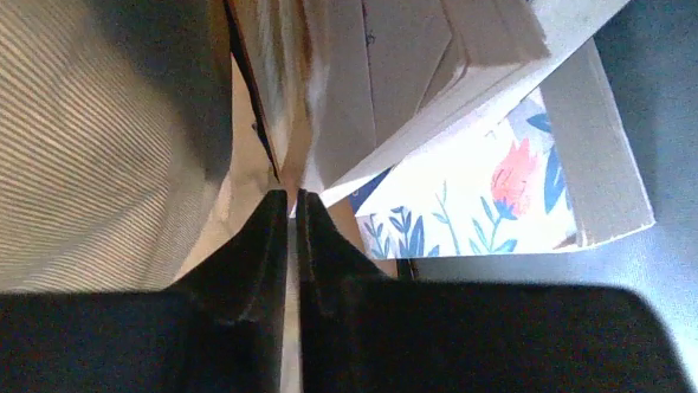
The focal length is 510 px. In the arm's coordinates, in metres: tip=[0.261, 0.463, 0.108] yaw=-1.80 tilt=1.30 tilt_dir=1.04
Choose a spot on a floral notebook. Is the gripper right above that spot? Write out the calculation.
Floral notebook: at (471, 200)
Going straight down, the gripper lands at: (396, 182)
Offset right in the image ≈ 0.011 m
Offset up in the image ≈ -0.004 m
Image right, in the arm's axes = (cos(yaw), sin(yaw)) = (cos(-1.80), sin(-1.80)) = (-0.227, -0.974)
Image up, in the arm's axes = (-sin(yaw), cos(yaw)) = (0.974, -0.227)
Move = offset right × image right + offset up × image up = 0.011 × (-0.227, -0.974) + (-0.004) × (0.974, -0.227) = (-0.006, -0.010) m
New position = tip + move = (0.261, 0.463) + (-0.006, -0.010) = (0.255, 0.453) m
Length of the move = √((-0.006)² + (-0.010)²) = 0.012 m
Lined up (within 0.02 m)? 0.012 < 0.02, so yes
